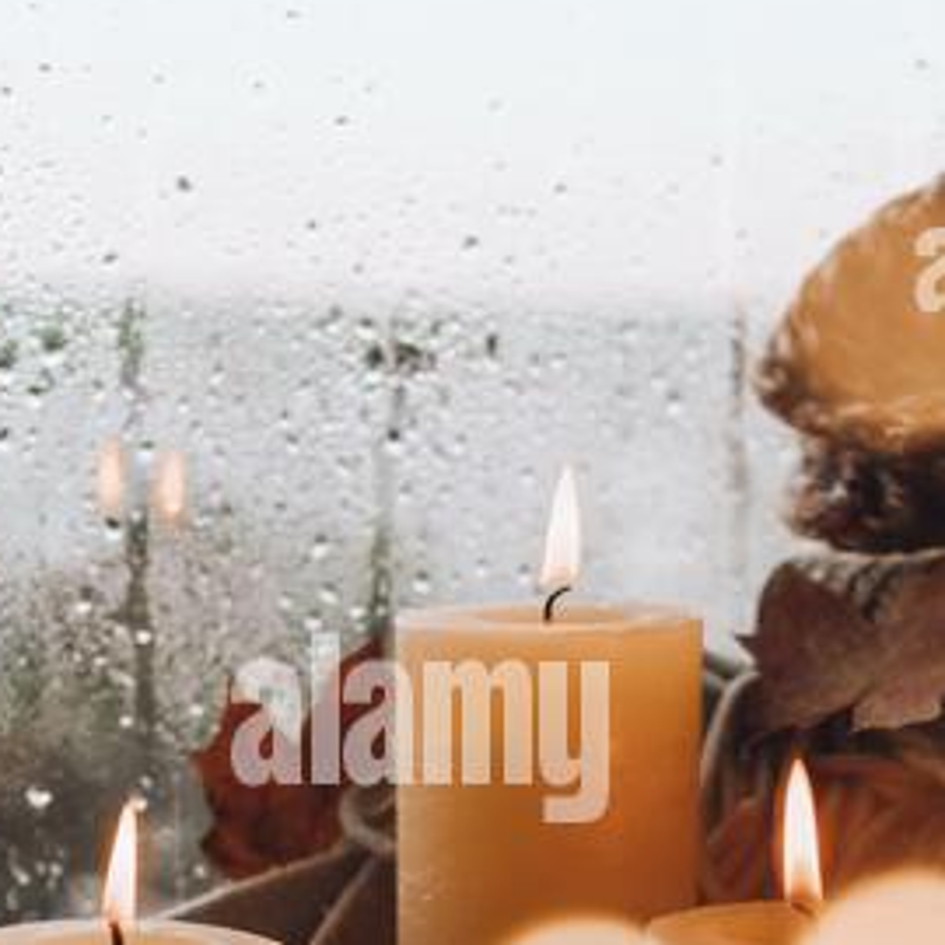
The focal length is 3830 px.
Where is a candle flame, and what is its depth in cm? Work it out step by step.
Position in the image: (803, 841)
Endpoints: (796, 761), (806, 904)
Size in pixels = sqrt((806 - 796)**2 + (904 - 761)**2) = 143 px
True size ~ 3.0 cm
Distance from the camera = focal length * true size / size in pixels = 3830 * 3.0 / 143 = 80.3 cm
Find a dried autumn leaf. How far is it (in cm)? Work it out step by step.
Position in the image: (274, 803)
Endpoints: (225, 873), (365, 645)
Size in pixels = sqrt((365 - 225)**2 + (873 - 645)**2) = 268 px
True size ~ 7.2 cm
Distance from the camera = focal length * true size / size in pixels = 3830 * 7.2 / 268 = 102.9 cm
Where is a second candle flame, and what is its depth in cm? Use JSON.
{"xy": [120, 883], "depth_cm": 76.7}
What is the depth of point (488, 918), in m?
0.87
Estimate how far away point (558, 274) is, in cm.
119.7
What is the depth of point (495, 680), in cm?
85.6
